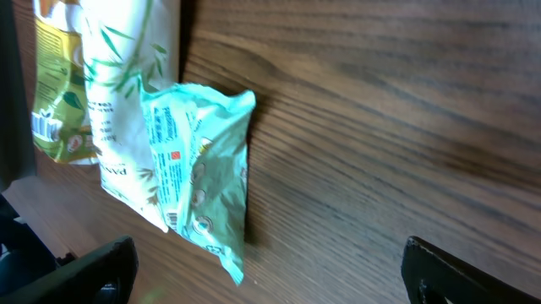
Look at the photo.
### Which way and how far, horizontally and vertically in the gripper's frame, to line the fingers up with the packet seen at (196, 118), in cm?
3.8 cm to the left, 2.7 cm up.

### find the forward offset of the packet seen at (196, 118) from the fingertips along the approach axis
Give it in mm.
66 mm.

